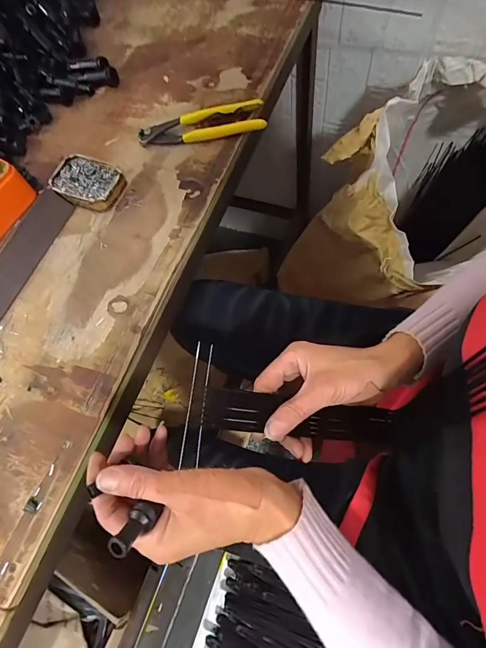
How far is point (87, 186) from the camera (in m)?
0.444
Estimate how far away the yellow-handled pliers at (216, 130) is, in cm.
47.0
